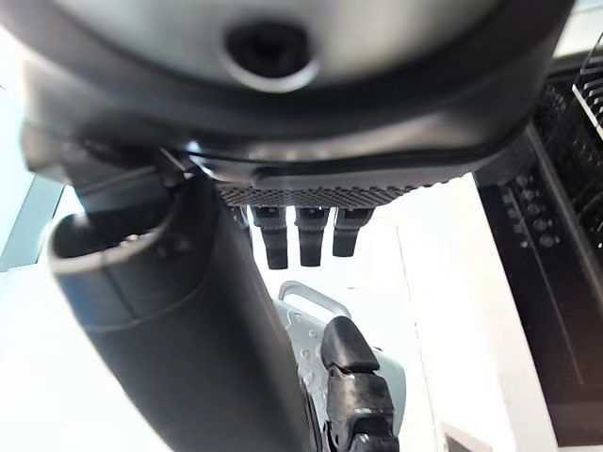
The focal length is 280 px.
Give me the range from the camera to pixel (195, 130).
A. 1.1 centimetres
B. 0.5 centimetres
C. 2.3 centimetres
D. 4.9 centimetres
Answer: D
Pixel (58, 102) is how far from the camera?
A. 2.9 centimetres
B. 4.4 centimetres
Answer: B
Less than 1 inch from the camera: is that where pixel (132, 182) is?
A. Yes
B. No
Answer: B
